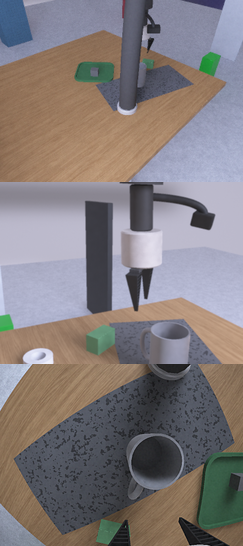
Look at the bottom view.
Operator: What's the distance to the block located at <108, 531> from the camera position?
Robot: About 27.3 cm.
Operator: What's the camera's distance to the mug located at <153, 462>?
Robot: About 29.3 cm.
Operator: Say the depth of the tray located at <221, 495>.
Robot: About 30.4 cm.
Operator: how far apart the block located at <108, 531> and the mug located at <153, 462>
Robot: About 16.1 cm.
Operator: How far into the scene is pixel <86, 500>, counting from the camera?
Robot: About 30.7 cm.
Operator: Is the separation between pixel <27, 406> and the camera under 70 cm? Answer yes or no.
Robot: Yes.
